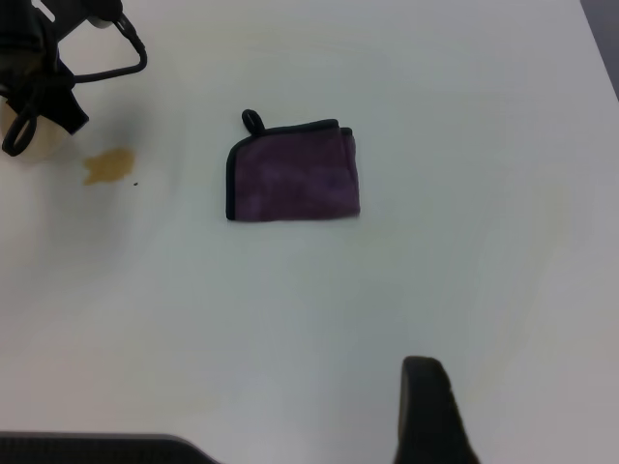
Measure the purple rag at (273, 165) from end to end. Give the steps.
Real span ≈ 12.6 cm
Edge pixels: (227, 165), (355, 165)
Span in pixels = 355 - 227 = 128 px
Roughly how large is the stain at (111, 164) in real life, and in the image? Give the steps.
Real span ≈ 4.6 cm
Edge pixels: (86, 168), (133, 162)
Span in pixels = √((133 - 86)² + (168 - 162)²) = 47 px
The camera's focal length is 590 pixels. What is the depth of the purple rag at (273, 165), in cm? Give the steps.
Depth = focal length · real span / span in pixels = 590 · 12.6 / 128 = 58.1 cm
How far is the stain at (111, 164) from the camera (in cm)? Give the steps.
Depth = focal length · real span / span in pixels = 590 · 4.6 / 47 = 57.7 cm
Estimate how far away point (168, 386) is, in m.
0.473
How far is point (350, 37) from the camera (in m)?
0.701
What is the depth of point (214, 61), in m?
0.679
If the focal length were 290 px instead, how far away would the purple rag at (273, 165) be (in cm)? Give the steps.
Depth = focal length · real span / span in pixels = 290 · 12.6 / 128 = 28.5 cm
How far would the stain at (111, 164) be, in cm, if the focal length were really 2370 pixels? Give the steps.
Depth = focal length · real span / span in pixels = 2370 · 4.6 / 47 = 232.0 cm
